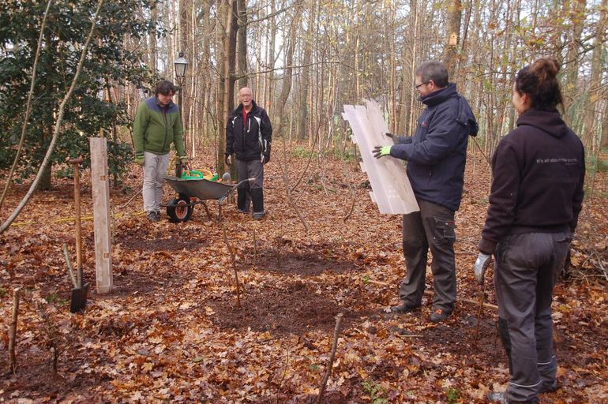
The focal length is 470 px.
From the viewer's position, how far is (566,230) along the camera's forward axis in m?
2.66

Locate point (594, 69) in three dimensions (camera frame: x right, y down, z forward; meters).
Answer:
(4.52, -2.06, 7.35)

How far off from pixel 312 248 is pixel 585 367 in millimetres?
3688

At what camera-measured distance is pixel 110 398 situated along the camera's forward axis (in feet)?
9.48

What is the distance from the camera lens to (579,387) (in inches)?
118

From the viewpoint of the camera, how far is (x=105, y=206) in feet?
14.5

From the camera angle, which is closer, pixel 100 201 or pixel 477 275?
pixel 477 275

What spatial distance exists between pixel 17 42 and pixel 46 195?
9.37 ft

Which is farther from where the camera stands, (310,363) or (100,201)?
(100,201)

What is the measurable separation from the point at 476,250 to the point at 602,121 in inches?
281

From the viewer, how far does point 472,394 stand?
2949 millimetres

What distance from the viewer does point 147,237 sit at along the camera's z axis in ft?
21.8

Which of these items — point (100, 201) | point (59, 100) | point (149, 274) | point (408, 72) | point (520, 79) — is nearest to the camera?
point (520, 79)

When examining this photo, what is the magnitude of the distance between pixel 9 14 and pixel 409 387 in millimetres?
8926

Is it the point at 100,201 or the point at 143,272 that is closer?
the point at 100,201

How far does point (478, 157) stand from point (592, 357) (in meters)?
18.5

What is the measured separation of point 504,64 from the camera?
598 centimetres

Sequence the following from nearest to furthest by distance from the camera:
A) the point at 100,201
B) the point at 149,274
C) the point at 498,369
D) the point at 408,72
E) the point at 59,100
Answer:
the point at 498,369, the point at 100,201, the point at 149,274, the point at 59,100, the point at 408,72

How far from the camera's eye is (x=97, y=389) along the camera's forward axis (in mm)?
3002

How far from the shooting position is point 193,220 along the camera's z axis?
25.1ft

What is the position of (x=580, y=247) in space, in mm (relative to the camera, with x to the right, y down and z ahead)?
(3149, 517, 5379)

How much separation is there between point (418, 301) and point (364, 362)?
3.48ft

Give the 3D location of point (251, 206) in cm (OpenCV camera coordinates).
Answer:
(-100, 8, 904)
